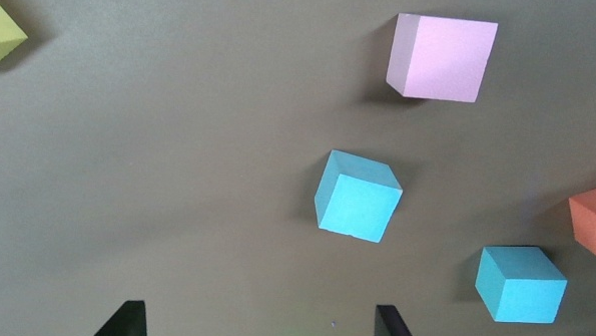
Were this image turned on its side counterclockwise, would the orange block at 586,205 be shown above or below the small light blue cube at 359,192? Above
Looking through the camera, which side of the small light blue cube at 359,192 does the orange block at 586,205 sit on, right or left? Right
